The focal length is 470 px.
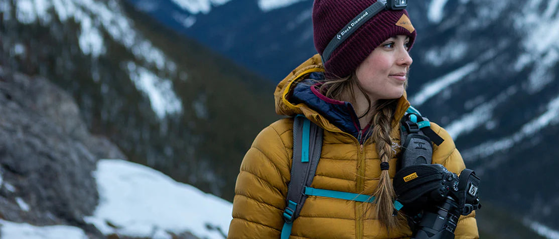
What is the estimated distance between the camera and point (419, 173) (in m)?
2.97

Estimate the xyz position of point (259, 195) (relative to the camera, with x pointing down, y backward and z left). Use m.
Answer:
(0.52, -3.22, 0.13)

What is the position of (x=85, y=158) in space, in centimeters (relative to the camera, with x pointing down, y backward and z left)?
(103, -1271, 519)

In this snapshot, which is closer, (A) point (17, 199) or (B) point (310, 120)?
(B) point (310, 120)

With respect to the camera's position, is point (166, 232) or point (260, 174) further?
point (166, 232)

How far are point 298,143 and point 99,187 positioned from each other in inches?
391

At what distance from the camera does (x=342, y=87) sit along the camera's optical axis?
11.3 ft

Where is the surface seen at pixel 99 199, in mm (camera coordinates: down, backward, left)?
(1899, -11227, 4255)

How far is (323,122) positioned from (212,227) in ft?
30.6

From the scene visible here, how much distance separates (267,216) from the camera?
3.21 metres

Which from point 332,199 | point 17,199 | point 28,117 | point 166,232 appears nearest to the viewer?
point 332,199

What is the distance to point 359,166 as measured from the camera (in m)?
3.17

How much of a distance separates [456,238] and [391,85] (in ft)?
3.64

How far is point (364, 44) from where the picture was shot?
10.7ft

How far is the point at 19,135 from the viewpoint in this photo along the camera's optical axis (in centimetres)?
1053

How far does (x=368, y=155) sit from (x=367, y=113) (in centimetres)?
36

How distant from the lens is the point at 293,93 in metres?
3.36

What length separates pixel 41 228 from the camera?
8.11 meters

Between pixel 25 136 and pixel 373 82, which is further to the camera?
pixel 25 136

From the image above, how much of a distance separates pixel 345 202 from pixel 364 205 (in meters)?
0.12

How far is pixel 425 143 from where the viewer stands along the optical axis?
126 inches

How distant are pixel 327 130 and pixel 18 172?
8419 millimetres

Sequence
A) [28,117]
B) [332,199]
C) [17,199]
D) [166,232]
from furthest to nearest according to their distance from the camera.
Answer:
[28,117], [166,232], [17,199], [332,199]
